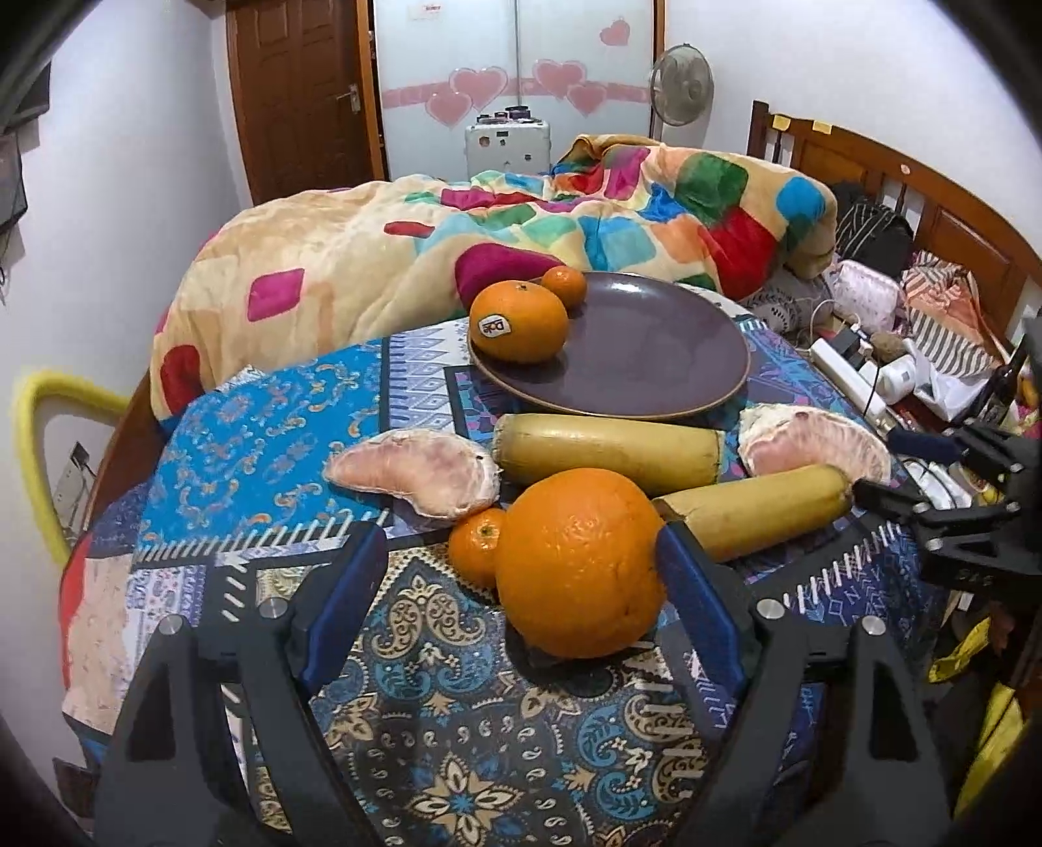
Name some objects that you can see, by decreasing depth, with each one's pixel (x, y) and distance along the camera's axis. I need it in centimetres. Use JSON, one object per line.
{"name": "white suitcase", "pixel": [523, 146], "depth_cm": 140.0}
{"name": "white power strip", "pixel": [841, 373], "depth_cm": 51.0}
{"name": "colorful patchwork blanket", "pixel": [304, 276], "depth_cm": 47.4}
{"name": "orange fruit", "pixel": [569, 284], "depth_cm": 30.1}
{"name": "dark purple plate", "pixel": [637, 346], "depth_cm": 27.7}
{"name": "orange fruit", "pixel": [520, 322], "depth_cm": 22.7}
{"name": "peeled pomelo segment", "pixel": [774, 438], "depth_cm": 19.5}
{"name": "peeled pomelo segment", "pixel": [448, 476], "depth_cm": 17.4}
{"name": "orange fruit", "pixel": [472, 543], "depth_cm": 15.0}
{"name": "orange fruit", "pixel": [576, 574], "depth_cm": 10.5}

